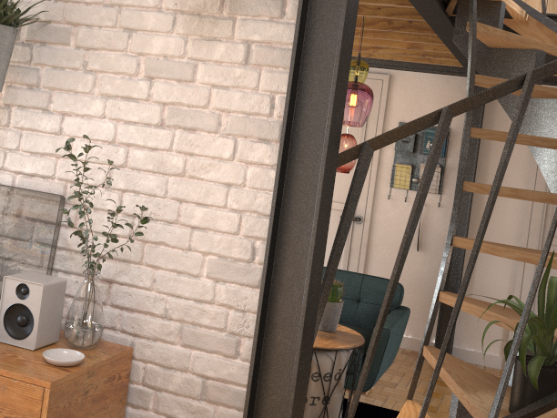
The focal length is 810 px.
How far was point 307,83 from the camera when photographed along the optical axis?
7.39 feet

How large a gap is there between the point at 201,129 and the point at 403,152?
15.5 ft

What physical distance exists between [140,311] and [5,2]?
1.03 meters

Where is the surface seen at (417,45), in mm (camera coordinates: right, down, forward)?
(972, -1139, 5580)

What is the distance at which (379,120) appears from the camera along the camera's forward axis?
6.97 metres

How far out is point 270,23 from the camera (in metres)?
2.32

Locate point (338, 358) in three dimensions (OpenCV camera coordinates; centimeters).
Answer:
(31, 77, 428)

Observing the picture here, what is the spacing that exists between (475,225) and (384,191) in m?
0.81

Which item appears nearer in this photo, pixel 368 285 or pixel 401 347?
pixel 368 285

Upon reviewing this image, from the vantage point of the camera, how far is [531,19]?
4.27 meters

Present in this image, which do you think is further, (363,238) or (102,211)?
(363,238)

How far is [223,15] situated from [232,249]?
694 mm

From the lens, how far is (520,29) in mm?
4306

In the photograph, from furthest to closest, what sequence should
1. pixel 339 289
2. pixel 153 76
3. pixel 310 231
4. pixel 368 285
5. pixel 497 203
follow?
pixel 497 203, pixel 368 285, pixel 339 289, pixel 153 76, pixel 310 231

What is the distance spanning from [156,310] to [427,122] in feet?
3.24

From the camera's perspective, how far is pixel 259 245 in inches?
93.0

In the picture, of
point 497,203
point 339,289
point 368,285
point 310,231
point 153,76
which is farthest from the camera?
point 497,203

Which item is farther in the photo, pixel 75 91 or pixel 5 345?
pixel 75 91

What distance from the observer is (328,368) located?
168 inches

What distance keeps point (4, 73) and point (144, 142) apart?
480mm

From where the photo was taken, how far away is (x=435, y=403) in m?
5.61

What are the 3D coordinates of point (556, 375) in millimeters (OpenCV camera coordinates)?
(851, 506, 2546)

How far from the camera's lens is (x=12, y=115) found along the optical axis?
2620 mm
